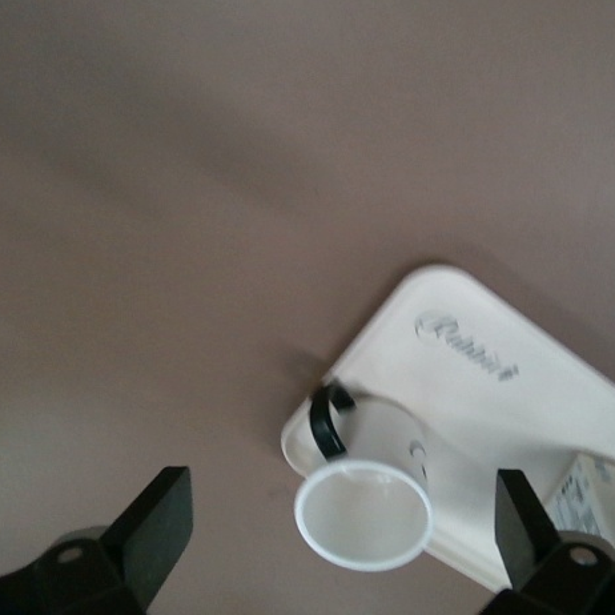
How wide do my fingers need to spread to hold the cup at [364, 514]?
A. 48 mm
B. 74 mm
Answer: B.
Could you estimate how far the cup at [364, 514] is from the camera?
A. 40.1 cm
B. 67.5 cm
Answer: A.
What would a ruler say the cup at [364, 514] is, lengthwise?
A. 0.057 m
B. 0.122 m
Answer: B.
